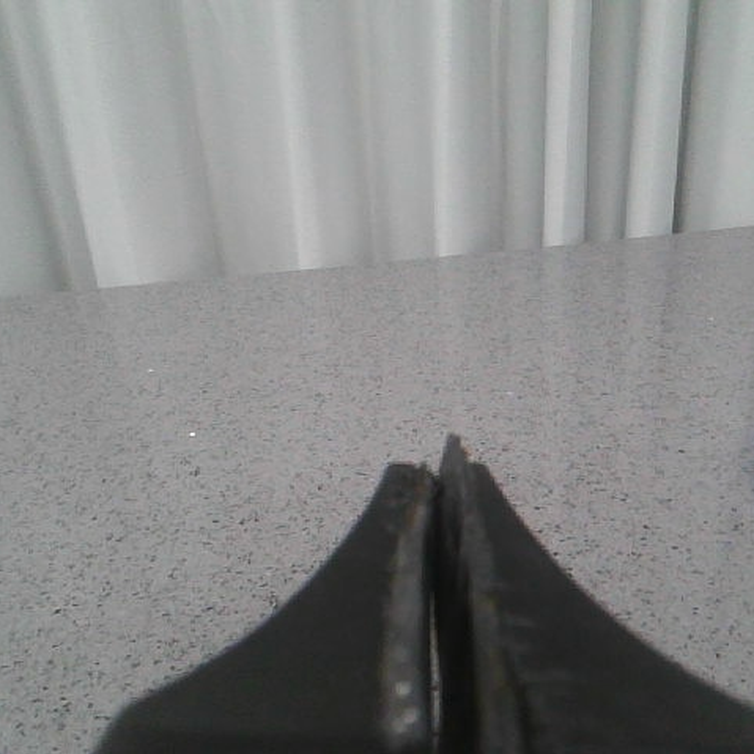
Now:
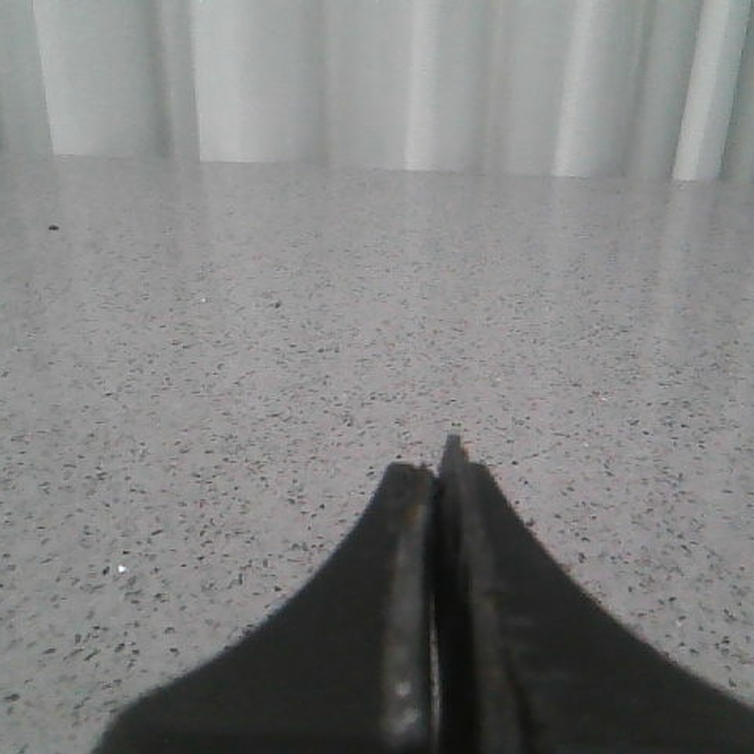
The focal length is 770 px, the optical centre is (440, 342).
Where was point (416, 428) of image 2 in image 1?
hidden
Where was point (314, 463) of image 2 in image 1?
hidden
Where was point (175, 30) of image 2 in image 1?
[56, 169]
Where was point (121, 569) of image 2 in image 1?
out of view
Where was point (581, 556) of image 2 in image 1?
hidden
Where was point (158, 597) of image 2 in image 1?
out of view
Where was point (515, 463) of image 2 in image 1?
hidden
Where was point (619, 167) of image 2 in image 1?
[495, 241]
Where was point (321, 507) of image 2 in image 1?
hidden
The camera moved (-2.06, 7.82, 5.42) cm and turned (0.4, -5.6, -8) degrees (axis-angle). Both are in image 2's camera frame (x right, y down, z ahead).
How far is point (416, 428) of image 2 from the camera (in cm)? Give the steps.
Same point in image 1: hidden, so can't triangulate
Depth by eye ~ 29.0 cm
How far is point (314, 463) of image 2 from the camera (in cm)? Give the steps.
Same point in image 1: hidden, so can't triangulate
Depth by eye ~ 26.7 cm
